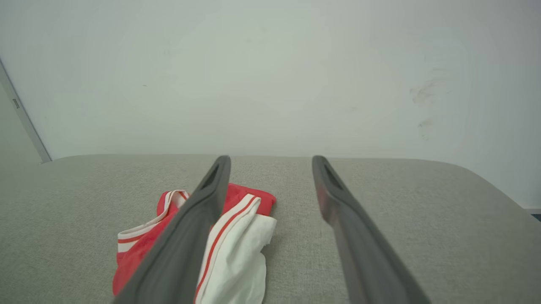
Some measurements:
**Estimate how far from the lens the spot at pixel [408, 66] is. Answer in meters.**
It's about 0.526 meters away.

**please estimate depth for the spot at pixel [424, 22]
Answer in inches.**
About 19.0 inches from the camera.

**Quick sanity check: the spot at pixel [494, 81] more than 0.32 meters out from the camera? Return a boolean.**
True

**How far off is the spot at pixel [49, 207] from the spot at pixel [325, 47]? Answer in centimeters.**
About 67.7 centimeters.

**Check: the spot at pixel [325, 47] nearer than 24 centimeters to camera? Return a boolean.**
False

